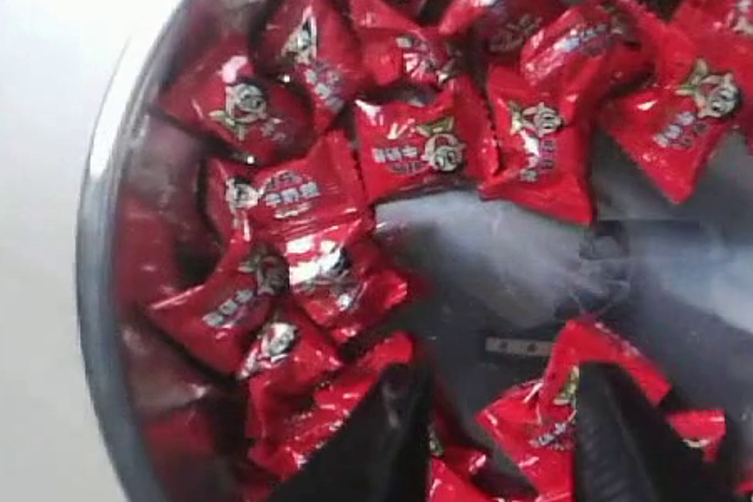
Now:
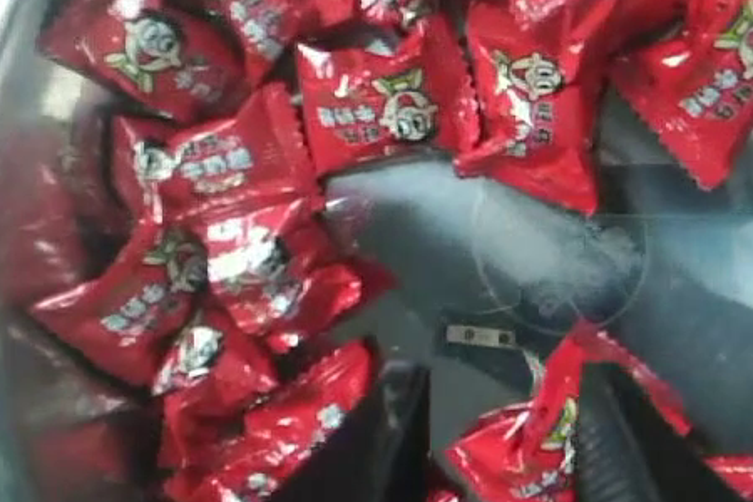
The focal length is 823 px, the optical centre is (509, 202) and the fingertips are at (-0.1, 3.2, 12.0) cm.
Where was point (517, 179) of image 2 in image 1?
[528, 199]
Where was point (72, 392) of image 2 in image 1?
[175, 378]
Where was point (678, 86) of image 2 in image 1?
[650, 124]
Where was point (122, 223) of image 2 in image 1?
[211, 246]
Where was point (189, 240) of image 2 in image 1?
[271, 254]
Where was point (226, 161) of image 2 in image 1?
[299, 192]
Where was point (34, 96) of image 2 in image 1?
[154, 144]
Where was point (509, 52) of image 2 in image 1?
[520, 102]
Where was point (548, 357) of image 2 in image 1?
[556, 339]
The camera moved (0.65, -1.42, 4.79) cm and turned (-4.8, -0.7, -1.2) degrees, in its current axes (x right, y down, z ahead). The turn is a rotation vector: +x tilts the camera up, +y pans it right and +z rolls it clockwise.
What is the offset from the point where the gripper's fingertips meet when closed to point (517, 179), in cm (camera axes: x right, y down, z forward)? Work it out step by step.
In image 1: (528, 199)
Lens distortion: small
Without the rotation = (528, 199) rotated by (4.8, 0.7, 1.2) degrees = (539, 130)
Parallax in y = 130 - 179 = -49 px
Pixels from centre = 130 - 202 = -72 px
Depth = (focal length · move down - pixels from centre · move ahead) / parallax = (823 · (-1.42) - (-72) · 4.79) / (-49) = (-1168.66 - (-344.88)) / (-49) = -823.78 / (-49) = 16.8 cm
Right of the camera = (x - centre x) · depth / focal length = (517 - 509) · 16.8 / 823 = 0.2 cm
Down from the camera = (y - centre y) · depth / focal length = (179 - 202) · 16.8 / 823 = -0.5 cm
Offset = (right, down, depth) - fingertips = (0.2, -0.5, 16.8) - (-0.1, 3.2, 12.0) = (0.3, -3.7, 4.8) cm
Between the fingers? no
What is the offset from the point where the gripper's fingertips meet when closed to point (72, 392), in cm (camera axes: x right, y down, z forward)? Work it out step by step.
In image 1: (175, 378)
Lens distortion: small
Without the rotation = (175, 378) rotated by (4.8, 0.7, 1.2) degrees = (188, 300)
Parallax in x = 188 - 72 = 116 px
Pixels from centre = 188 - 509 = -321 px
Depth = (focal length · move right - pixels from centre · move ahead) / parallax = (823 · 0.65 - (-321) · 4.79) / 116 = (534.95 - (-1537.59)) / 116 = 2072.54 / 116 = 17.9 cm
Right of the camera = (x - centre x) · depth / focal length = (72 - 509) · 17.9 / 823 = -9.5 cm
Down from the camera = (y - centre y) · depth / focal length = (392 - 202) · 17.9 / 823 = 4.1 cm
Offset = (right, down, depth) - fingertips = (-9.5, 4.1, 17.9) - (-0.1, 3.2, 12.0) = (-9.4, 0.9, 5.9) cm
Between the fingers? no
